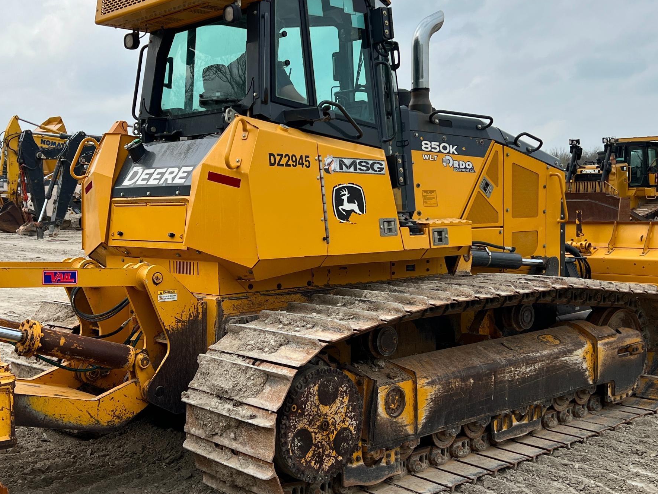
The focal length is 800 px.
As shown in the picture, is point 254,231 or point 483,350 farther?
point 483,350

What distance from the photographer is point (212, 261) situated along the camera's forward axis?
15.2 ft

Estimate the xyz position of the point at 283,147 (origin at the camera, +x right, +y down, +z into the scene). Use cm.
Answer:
(-27, -58, 463)

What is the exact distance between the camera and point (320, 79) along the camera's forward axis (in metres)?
5.09

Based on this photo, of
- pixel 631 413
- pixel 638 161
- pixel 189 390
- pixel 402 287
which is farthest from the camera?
pixel 638 161

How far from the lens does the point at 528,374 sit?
5.69 metres

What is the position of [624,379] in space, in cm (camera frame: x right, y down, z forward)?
(243, 109, 675)

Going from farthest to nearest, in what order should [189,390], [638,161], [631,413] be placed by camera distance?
[638,161] → [631,413] → [189,390]

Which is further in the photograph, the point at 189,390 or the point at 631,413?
the point at 631,413

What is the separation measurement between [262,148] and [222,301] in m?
0.91

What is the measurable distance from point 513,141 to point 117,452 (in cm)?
420

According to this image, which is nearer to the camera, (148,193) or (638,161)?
(148,193)

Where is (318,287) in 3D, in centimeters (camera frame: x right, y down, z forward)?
(-7, 26, 516)

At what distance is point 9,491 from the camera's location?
4592 millimetres

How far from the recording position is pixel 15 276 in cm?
410

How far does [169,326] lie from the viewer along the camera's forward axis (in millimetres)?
4546

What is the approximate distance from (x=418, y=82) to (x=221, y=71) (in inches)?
68.8

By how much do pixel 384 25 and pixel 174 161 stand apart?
5.52 feet

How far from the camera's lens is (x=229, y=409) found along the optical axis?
159 inches

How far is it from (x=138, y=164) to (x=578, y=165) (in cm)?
1665

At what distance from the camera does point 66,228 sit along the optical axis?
97.0 ft

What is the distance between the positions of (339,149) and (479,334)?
1933 millimetres

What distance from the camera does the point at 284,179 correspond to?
4.62 meters
